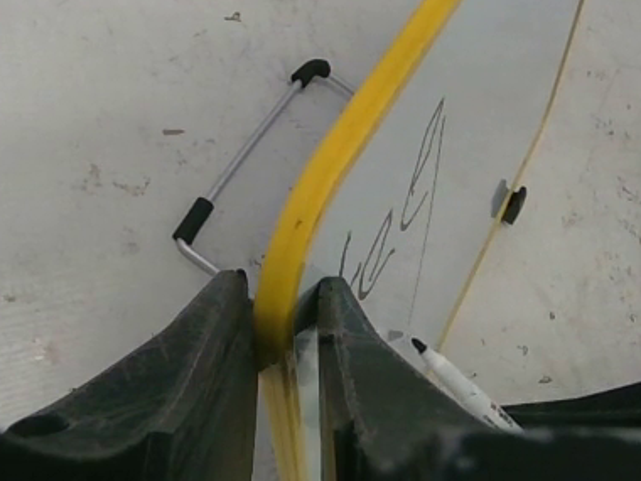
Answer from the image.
**What depth does the camera see pixel <395, 362> at?**
0.098 meters.

**Is pixel <557, 115> farther from the camera than pixel <230, 142>, or is it the other way around?**
Pixel <557, 115>.

**depth check: pixel <331, 309> vs pixel <177, 404>, which is farther**
Pixel <331, 309>.

**Which of these two is further from the camera: pixel <439, 171>, pixel <4, 167>?**
Pixel <4, 167>.

**how far is it pixel <439, 171> to pixel <177, 404>**
0.144 meters.

